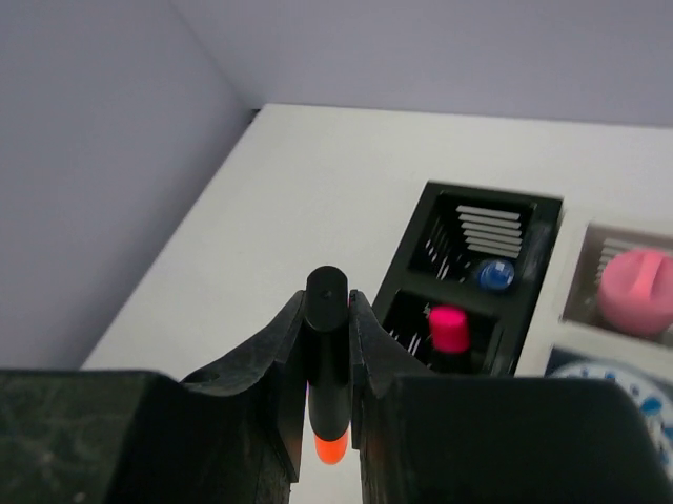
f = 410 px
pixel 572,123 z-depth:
486 mm.
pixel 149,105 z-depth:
653 mm.
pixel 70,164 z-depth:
578 mm.
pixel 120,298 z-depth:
674 mm.
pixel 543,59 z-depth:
438 mm.
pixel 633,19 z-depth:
366 mm.
